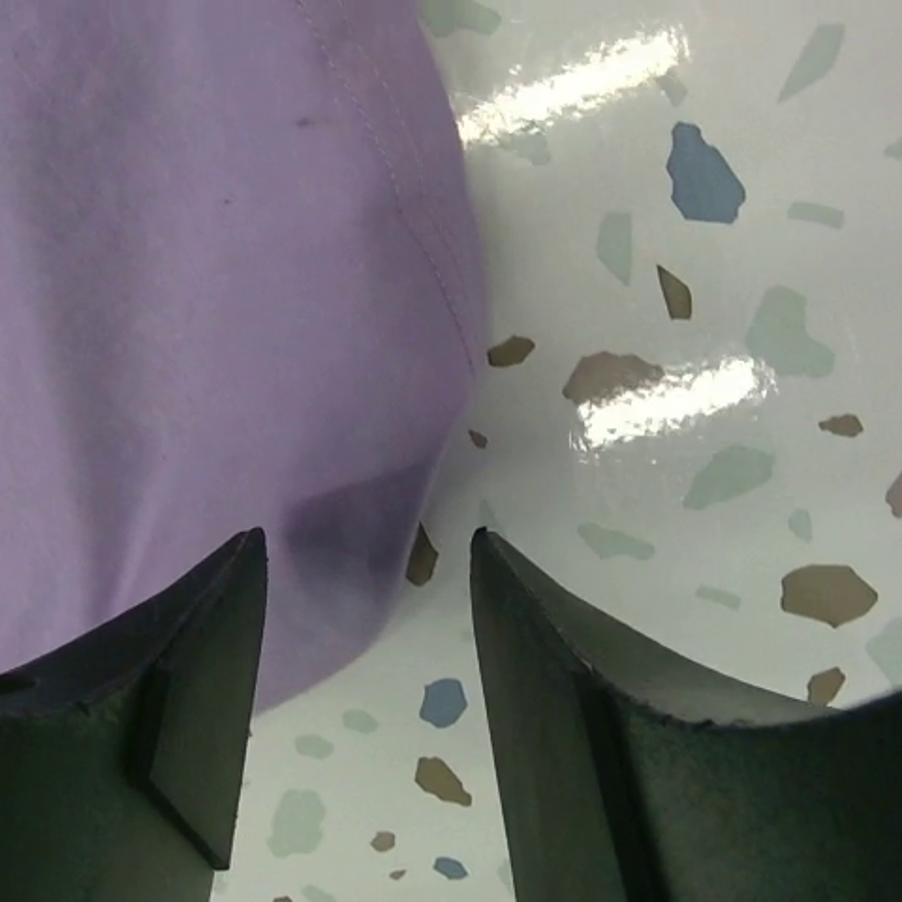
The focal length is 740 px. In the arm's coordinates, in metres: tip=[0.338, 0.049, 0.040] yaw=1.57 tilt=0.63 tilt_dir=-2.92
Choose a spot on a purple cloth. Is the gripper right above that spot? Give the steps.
Purple cloth: pixel (119, 271)
Going straight down, the gripper lands at: (388, 505)
Gap right in the image ~ -0.062 m
Gap up in the image ~ 0.054 m
Image right, in the arm's axes = (cos(yaw), sin(yaw)) = (cos(1.57), sin(1.57)) = (0.001, 1.000)
Image up, in the arm's axes = (-sin(yaw), cos(yaw)) = (-1.000, 0.001)
Move = gap right * image right + gap up * image up = -0.062 * (0.001, 1.000) + 0.054 * (-1.000, 0.001) = (-0.054, -0.062) m
New position = tip + move = (0.338, 0.049) + (-0.054, -0.062) = (0.284, -0.013) m
Distance to move = sqrt((-0.054)**2 + (-0.062)**2) = 0.082 m
Lined up (within 0.02 m)? 0.082 >= 0.02, so no
